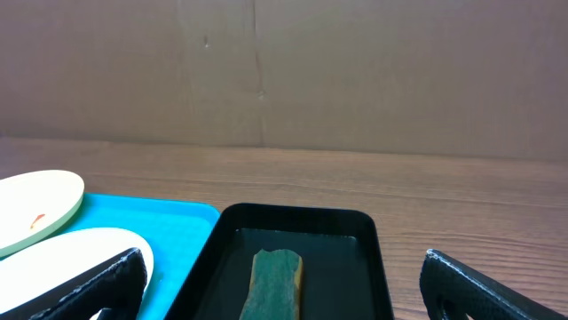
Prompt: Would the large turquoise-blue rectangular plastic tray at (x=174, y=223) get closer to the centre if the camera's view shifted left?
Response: Yes

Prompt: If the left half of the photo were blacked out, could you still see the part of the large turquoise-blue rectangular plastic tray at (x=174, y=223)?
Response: No

